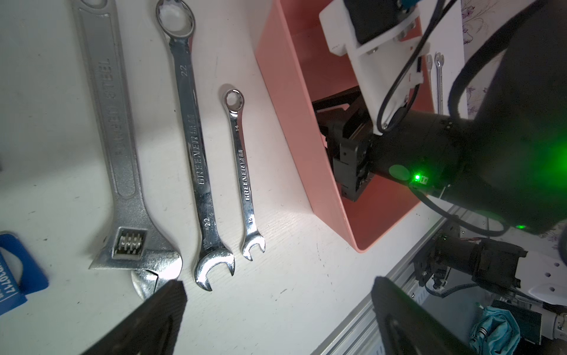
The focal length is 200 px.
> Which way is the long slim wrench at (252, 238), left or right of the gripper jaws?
left
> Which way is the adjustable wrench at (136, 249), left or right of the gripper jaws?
left
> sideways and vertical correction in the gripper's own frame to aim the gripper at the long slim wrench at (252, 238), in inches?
1.2 in left, 3.0 in down
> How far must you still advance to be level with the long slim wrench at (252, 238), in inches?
4.3 in
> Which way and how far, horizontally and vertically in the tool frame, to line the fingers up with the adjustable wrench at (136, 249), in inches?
4.8 in left, 1.6 in down
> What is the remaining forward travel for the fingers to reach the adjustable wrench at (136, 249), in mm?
62 mm
